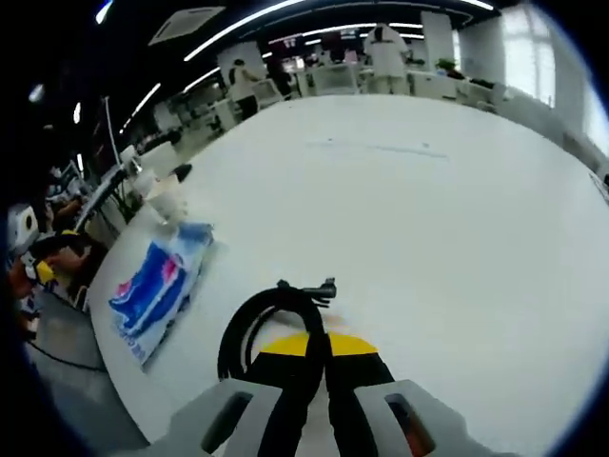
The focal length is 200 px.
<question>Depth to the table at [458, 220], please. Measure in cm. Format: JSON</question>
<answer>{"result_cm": 19.7}</answer>
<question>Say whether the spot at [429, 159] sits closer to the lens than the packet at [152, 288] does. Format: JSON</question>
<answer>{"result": false}</answer>
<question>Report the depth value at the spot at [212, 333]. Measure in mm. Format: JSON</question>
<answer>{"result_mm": 169}</answer>
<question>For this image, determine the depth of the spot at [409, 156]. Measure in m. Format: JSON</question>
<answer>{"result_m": 0.305}</answer>
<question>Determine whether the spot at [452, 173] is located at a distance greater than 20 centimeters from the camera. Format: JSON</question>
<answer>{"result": true}</answer>
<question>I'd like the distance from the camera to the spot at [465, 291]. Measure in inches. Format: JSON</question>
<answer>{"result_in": 5.7}</answer>
